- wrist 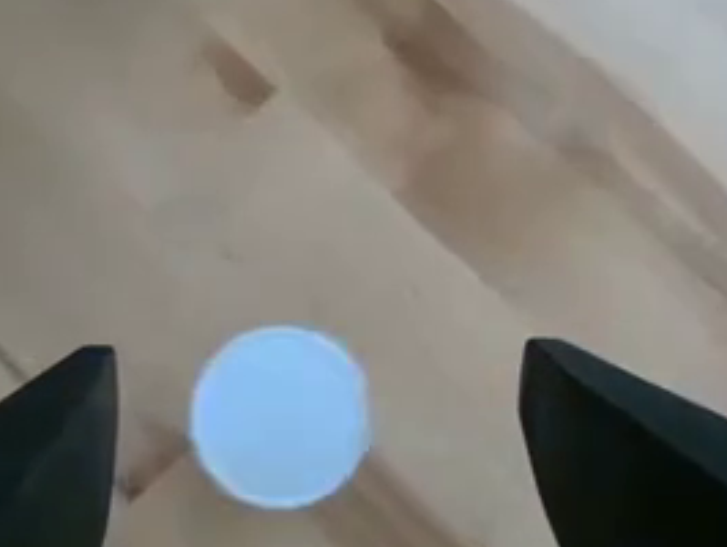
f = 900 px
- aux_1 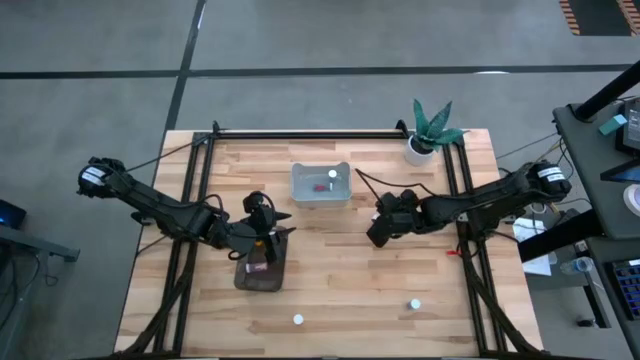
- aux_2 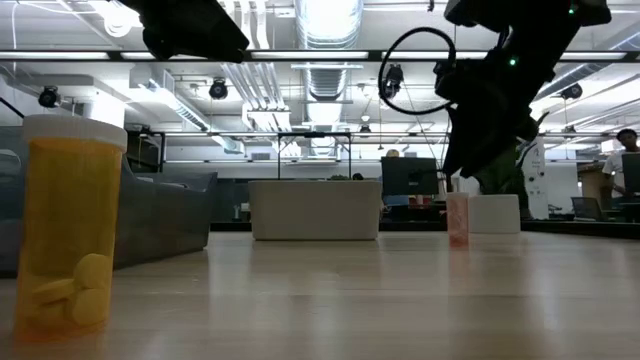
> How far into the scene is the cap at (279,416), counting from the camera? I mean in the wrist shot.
129 mm
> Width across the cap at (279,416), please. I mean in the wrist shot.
25 mm
